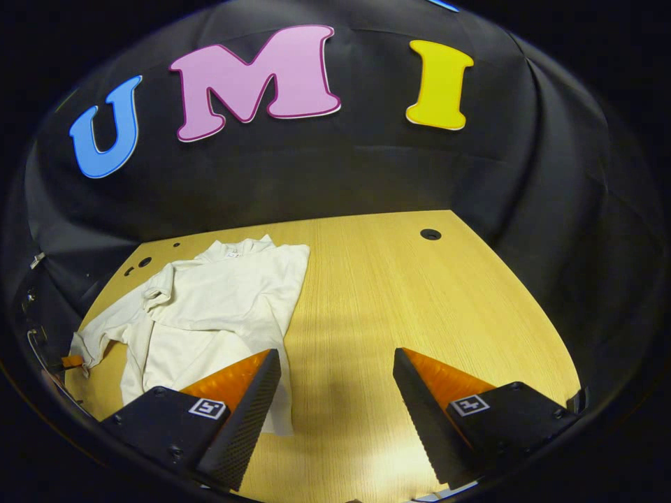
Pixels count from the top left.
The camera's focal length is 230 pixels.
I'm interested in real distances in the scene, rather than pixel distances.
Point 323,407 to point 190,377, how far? ~19.6 centimetres
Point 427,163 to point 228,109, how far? ~50.1 centimetres
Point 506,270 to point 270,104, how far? ~64.0 centimetres
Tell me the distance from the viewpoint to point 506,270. ~38.6 centimetres
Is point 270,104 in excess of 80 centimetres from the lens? no
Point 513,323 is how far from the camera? ~27.6 centimetres
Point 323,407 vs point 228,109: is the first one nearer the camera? yes
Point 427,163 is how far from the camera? ~51.4 centimetres
